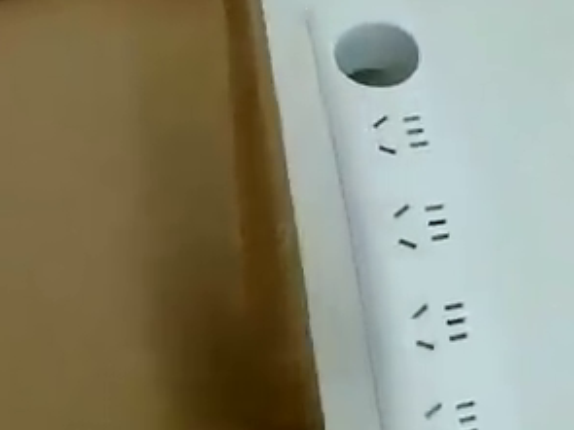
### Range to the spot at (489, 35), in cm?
19.0

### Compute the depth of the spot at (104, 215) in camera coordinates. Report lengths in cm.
13.9

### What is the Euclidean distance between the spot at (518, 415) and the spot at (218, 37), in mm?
211

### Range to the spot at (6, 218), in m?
0.133

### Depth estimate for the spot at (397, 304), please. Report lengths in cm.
16.7

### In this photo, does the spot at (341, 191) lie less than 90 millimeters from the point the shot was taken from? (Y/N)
N

